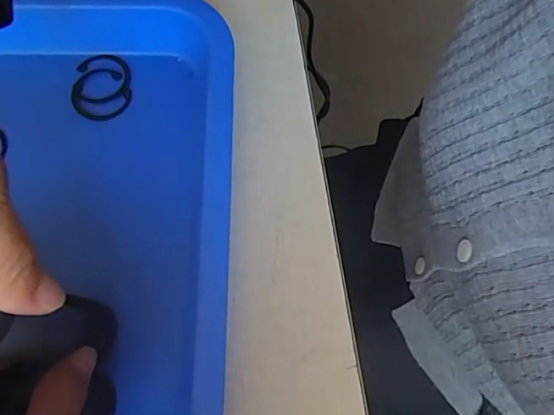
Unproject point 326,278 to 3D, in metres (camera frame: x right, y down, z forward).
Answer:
(0.027, 0.039, 0.268)

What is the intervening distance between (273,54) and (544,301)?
0.21 meters

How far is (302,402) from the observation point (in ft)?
0.81

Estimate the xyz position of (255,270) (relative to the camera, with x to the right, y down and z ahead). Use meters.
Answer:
(-0.012, 0.035, 0.270)

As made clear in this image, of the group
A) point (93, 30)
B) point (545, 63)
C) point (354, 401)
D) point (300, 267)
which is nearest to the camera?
point (545, 63)

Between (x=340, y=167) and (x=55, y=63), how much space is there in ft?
1.08

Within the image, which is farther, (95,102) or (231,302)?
(95,102)

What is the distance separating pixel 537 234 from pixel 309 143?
13.6 cm

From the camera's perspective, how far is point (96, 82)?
305 millimetres

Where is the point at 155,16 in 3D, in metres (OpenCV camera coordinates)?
(-0.073, -0.115, 0.294)

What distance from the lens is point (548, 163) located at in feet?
0.65

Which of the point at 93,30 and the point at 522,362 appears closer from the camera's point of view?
the point at 522,362

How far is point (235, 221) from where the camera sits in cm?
27.9

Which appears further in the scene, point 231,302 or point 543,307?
point 231,302

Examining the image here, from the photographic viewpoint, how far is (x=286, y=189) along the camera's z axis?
28.5 centimetres

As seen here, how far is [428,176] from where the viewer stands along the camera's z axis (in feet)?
0.87

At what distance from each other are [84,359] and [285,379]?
0.10 meters

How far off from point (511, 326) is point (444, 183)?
75 millimetres

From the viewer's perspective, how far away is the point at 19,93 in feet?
1.02

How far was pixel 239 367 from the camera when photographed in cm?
25.0

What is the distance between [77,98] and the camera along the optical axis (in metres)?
0.30

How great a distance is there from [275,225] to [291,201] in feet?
0.06

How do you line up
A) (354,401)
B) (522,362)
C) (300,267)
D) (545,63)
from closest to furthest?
(545,63) < (522,362) < (354,401) < (300,267)
